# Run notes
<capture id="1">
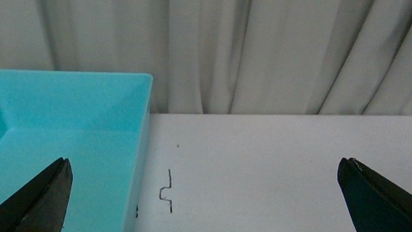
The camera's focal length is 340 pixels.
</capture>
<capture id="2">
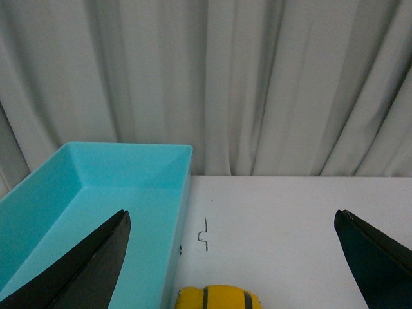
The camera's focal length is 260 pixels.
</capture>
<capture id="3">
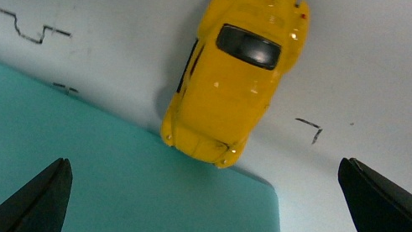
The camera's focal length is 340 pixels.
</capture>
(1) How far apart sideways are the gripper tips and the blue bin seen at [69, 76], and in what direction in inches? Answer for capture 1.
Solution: 6.0 in left
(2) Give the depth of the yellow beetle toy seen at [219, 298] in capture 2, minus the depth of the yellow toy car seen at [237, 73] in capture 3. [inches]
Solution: 6.5 in
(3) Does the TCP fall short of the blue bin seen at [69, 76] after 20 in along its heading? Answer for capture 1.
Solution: no
